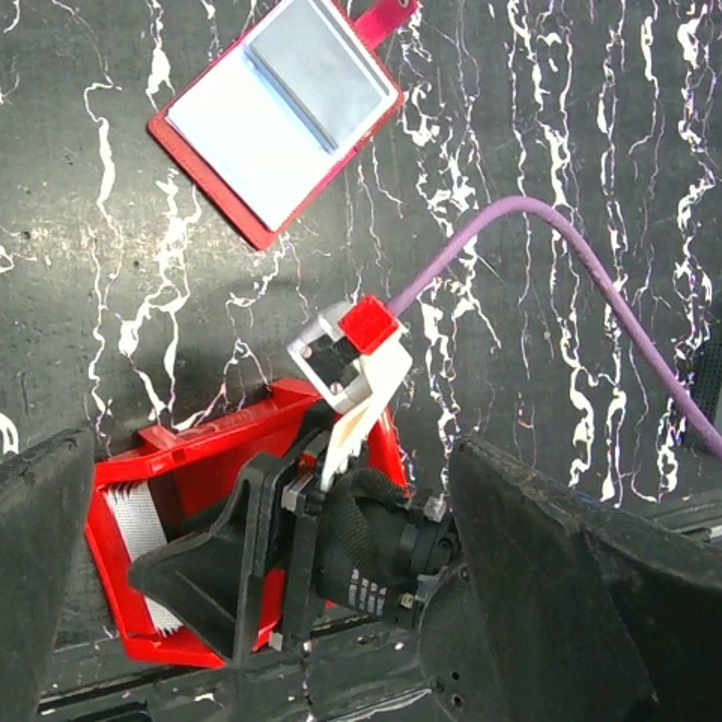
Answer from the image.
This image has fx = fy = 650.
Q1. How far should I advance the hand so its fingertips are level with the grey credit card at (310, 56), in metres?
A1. 0.341 metres

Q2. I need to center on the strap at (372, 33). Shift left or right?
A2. right

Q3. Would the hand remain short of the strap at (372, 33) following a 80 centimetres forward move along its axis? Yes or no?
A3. no

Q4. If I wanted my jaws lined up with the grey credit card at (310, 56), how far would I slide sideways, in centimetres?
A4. right: 2.3 centimetres

